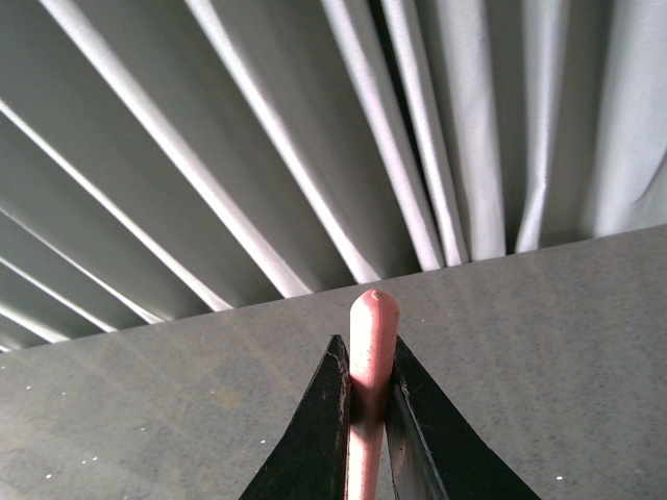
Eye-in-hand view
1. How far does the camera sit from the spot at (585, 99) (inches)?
16.7 inches
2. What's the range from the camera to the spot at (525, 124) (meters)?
0.429 meters
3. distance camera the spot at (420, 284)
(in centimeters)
58.1 centimeters
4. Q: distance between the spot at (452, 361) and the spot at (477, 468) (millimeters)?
449 millimeters
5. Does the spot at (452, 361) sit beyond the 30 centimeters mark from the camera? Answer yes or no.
yes
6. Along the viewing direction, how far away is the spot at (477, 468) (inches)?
2.4 inches
